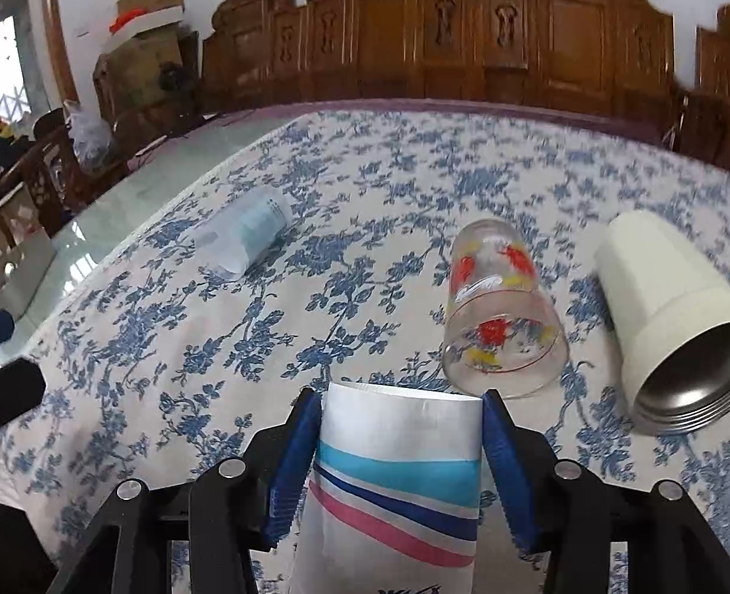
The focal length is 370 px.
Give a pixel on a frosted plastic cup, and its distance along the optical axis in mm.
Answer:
(247, 235), 299 mm

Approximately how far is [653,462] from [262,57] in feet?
6.195

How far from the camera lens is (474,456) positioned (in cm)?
9.7

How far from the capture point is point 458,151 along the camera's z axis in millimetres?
463

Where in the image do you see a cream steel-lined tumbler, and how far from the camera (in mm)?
(680, 334), 112 mm

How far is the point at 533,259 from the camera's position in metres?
0.277

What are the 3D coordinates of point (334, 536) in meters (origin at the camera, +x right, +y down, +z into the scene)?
(-0.010, 0.069, 0.089)

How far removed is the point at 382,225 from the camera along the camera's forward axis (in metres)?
0.344

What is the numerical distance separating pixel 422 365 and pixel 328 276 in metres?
0.116

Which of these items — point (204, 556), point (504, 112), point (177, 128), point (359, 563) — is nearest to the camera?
point (204, 556)

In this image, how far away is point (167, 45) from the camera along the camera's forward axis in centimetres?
140.7

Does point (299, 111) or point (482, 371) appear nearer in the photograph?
point (482, 371)

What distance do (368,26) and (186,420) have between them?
147.4 centimetres

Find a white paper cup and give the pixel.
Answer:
(396, 508)

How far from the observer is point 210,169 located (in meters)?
0.579

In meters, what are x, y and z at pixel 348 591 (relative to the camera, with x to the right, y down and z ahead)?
(-0.007, 0.085, 0.080)

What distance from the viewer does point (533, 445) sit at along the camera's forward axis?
8.3 cm

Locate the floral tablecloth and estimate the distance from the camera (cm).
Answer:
(177, 359), 25.3 cm

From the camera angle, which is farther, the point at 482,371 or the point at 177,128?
the point at 177,128

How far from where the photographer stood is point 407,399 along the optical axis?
103 mm

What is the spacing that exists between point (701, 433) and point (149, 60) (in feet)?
7.355

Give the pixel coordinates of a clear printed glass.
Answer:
(497, 311)
